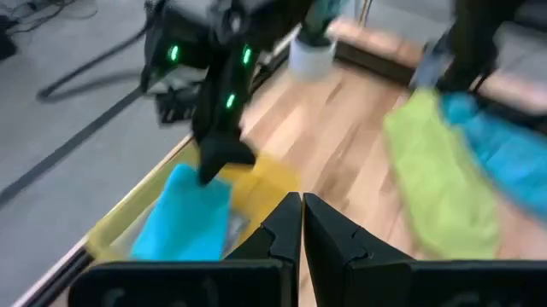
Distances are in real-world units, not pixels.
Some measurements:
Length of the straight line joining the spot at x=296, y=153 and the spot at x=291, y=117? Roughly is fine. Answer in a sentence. My estimate is 4 inches.
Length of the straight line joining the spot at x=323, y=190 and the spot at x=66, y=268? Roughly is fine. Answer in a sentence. My estimate is 16 inches.
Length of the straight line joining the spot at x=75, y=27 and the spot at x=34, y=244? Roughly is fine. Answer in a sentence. My estimate is 69 inches.
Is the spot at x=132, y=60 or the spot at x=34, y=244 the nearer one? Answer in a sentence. The spot at x=34, y=244 is closer to the camera.
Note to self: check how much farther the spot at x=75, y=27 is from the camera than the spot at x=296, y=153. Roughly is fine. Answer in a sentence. My estimate is 64 inches.
